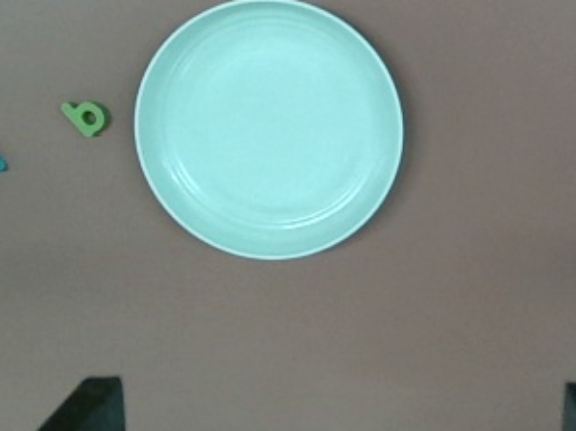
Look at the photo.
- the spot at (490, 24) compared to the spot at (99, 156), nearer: the spot at (490, 24)
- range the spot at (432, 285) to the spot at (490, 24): 21.4 centimeters
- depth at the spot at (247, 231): 59.8 centimeters
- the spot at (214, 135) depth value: 58.5 centimeters
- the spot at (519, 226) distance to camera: 57.5 centimeters
